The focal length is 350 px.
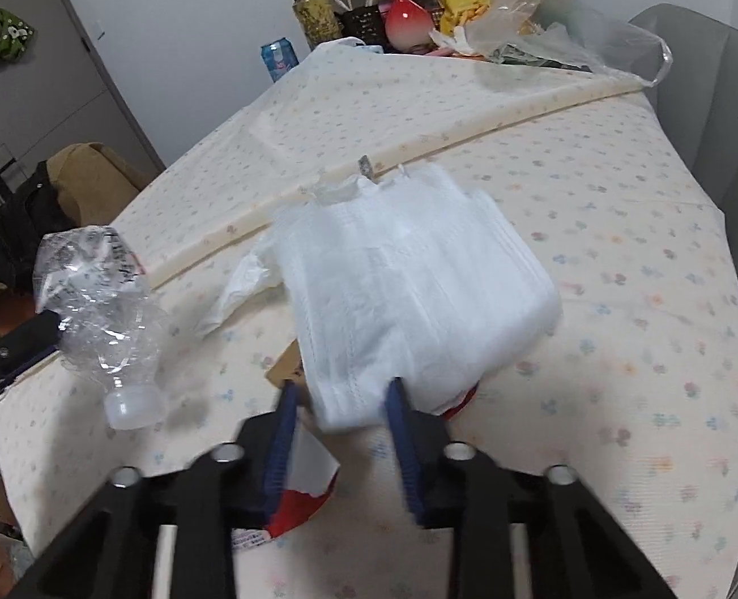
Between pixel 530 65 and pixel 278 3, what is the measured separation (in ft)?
2.823

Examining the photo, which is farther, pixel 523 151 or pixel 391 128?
pixel 391 128

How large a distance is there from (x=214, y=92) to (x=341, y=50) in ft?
3.283

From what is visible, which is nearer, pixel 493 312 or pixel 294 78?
pixel 493 312

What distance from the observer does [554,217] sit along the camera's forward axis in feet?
0.634

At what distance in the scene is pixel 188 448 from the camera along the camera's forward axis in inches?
6.10

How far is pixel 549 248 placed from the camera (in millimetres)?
179

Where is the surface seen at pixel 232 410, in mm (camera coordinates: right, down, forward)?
(-70, 58, 165)

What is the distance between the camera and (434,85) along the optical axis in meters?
0.385

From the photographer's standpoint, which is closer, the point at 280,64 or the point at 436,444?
the point at 436,444

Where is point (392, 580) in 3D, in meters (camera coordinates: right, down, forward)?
(0.011, 0.104, 0.099)

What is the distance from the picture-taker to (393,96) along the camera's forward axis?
0.389 metres

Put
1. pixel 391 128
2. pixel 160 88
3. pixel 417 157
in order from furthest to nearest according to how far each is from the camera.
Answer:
pixel 160 88 → pixel 391 128 → pixel 417 157

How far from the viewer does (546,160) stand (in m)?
0.233

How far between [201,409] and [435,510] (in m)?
0.151

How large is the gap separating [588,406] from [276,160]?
0.350 meters

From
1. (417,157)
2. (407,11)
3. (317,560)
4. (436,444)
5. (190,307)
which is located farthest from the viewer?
(407,11)

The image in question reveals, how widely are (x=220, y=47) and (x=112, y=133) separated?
32.11 inches

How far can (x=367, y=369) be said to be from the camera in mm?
120

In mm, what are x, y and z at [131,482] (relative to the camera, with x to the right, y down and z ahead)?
(-53, 42, 57)

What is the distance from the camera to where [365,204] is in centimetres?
15.4

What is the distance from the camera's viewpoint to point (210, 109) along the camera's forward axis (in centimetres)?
117.2

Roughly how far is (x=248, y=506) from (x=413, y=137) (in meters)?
0.277
